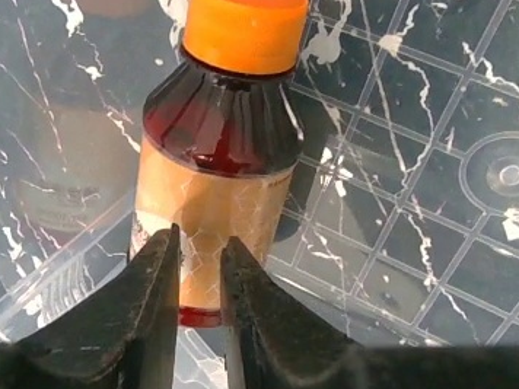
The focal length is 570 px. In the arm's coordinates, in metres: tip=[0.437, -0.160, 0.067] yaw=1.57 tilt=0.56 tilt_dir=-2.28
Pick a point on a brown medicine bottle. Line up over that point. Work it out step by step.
Brown medicine bottle: pixel (220, 144)
Spot straight below the gripper: (203, 236)
Error right in the picture ≈ 0.003 m
Error up in the picture ≈ 0.026 m
Picture right, in the arm's axes = (cos(yaw), sin(yaw)) = (cos(1.57), sin(1.57)) = (0.001, 1.000)
Picture up, in the arm's axes = (-sin(yaw), cos(yaw)) = (-1.000, 0.001)
Move = error right × picture right + error up × picture up = 0.003 × (0.001, 1.000) + 0.026 × (-1.000, 0.001) = (-0.026, 0.003) m
New position = tip + move = (0.437, -0.160) + (-0.026, 0.003) = (0.411, -0.157) m
Length of the move = √((-0.026)² + 0.003²) = 0.026 m
Lined up before moving (within 0.02 m)? 0.026 ≥ 0.02, so no
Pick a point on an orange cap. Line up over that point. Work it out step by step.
Orange cap: pixel (247, 16)
Spot straight below the gripper: (203, 236)
Error right in the picture ≈ 0.007 m
Error up in the picture ≈ 0.057 m
Picture right, in the arm's axes = (cos(yaw), sin(yaw)) = (cos(1.57), sin(1.57)) = (0.001, 1.000)
Picture up, in the arm's axes = (-sin(yaw), cos(yaw)) = (-1.000, 0.001)
Move = error right × picture right + error up × picture up = 0.007 × (0.001, 1.000) + 0.057 × (-1.000, 0.001) = (-0.057, 0.007) m
New position = tip + move = (0.437, -0.160) + (-0.057, 0.007) = (0.380, -0.153) m
Length of the move = √((-0.057)² + 0.007²) = 0.057 m
Lined up before moving (within 0.02 m)? 0.057 ≥ 0.02, so no
